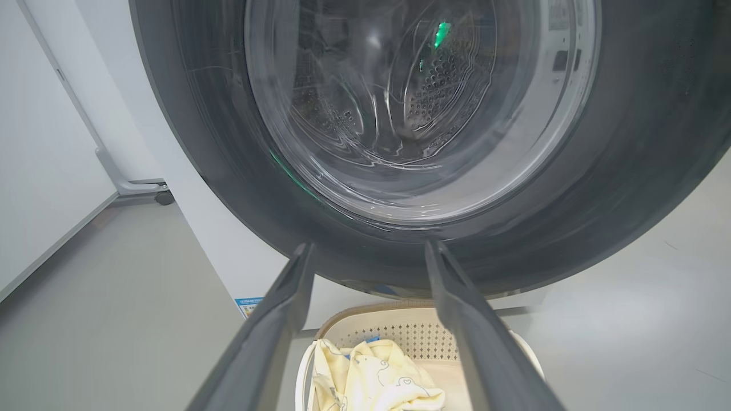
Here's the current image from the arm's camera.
Question: Of pixel column 307, row 389 and pixel column 529, row 302, which is a longer way from the camera?
Answer: pixel column 529, row 302

Question: Pixel column 163, row 385 or pixel column 152, row 325, farther from camera?
Answer: pixel column 152, row 325

Question: As seen in the photo, which lies farther from the camera: pixel column 121, row 58 or pixel column 48, row 244?
Answer: pixel column 48, row 244

Question: How far does the camera sit from pixel column 129, row 232, in centimeters? Number only.
Answer: 90.9

Question: Length of the straight line joining pixel column 48, row 244 and pixel column 121, row 58, in centimeters? Number only.
Answer: 88.6

